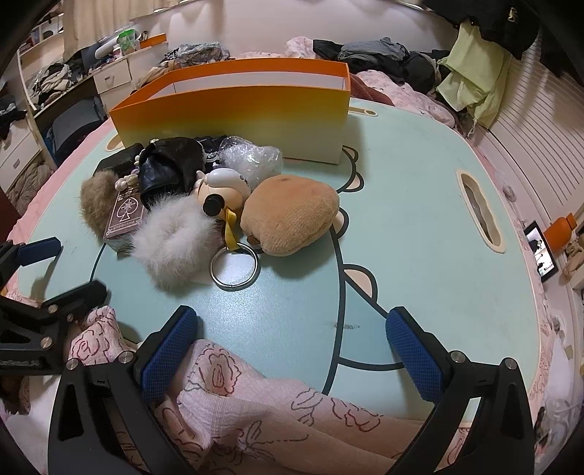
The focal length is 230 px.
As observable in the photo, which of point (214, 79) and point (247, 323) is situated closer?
point (247, 323)

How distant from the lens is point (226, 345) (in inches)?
3.90

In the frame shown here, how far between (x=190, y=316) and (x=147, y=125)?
17.3cm

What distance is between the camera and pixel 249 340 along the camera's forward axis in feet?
0.33

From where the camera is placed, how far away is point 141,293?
11.2 cm

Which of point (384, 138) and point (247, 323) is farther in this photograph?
point (384, 138)

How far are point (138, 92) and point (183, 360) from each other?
284 mm

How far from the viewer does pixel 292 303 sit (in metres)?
0.11

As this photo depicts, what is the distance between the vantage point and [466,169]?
195 mm

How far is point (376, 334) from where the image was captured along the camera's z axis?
0.334ft

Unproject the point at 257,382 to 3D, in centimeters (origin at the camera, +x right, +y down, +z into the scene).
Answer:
(-1.3, 5.8, 8.2)

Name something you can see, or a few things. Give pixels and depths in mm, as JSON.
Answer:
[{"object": "tall orange paper container", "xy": [234, 109], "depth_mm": 141}]

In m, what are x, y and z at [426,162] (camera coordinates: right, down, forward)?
(0.146, -0.087, 0.193)

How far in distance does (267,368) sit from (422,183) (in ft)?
0.63

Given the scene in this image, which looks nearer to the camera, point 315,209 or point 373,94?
point 315,209

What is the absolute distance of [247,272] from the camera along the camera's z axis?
0.400 ft

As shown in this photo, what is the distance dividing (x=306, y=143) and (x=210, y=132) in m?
0.08

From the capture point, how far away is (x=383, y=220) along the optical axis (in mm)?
146
